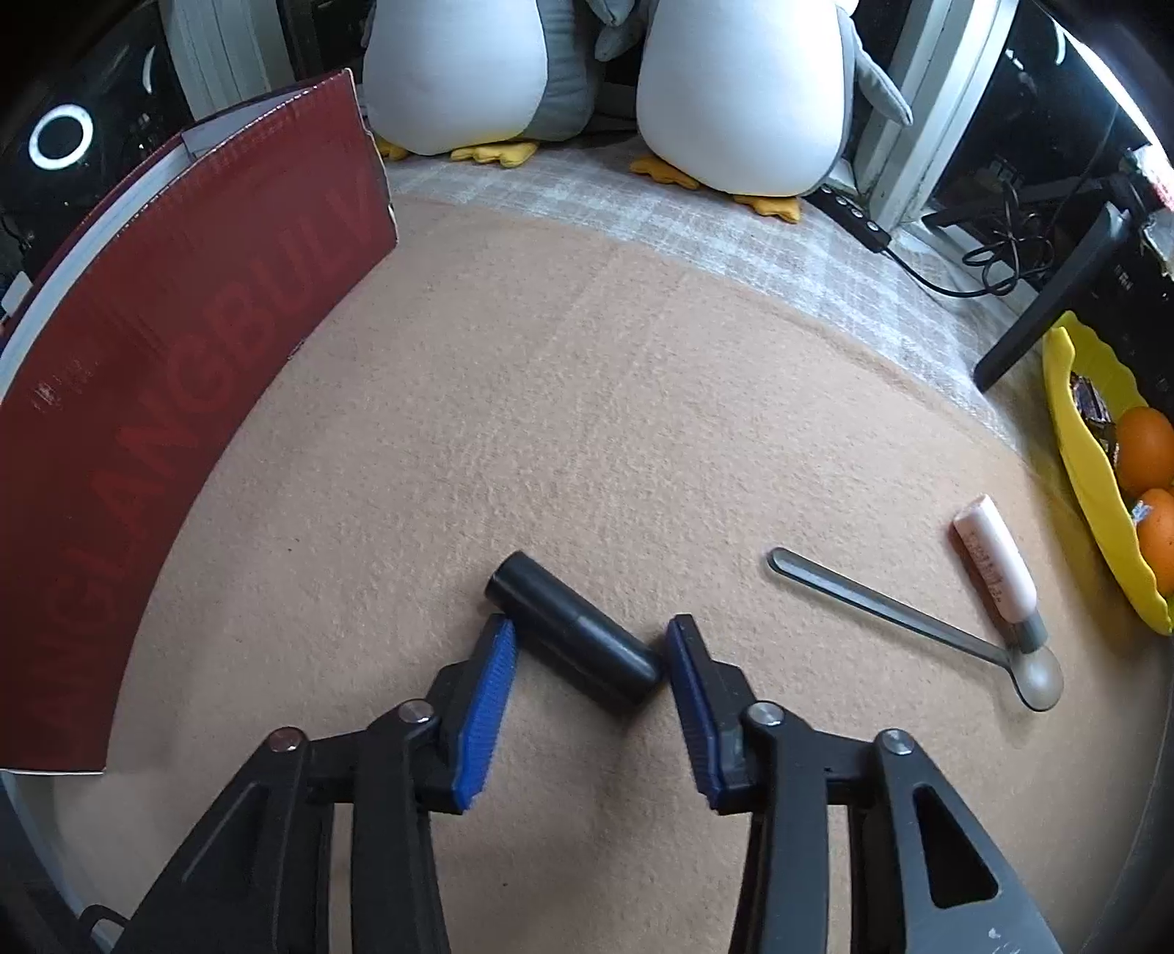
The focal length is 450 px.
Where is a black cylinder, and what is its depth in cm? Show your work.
Location: (573, 628)
Edges: (491, 575), (652, 695)
Size in pixels = √((652 - 491)² + (695 - 575)²) = 201 px
Actual size ≈ 5.4 cm
Distance = focal length × actual size / size in pixels = 450 × 5.4 / 201 = 12.1 cm
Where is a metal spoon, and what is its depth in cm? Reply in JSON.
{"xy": [918, 624], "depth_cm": 12.5}
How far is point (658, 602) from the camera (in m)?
0.13
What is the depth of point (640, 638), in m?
0.13
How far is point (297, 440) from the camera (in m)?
0.14
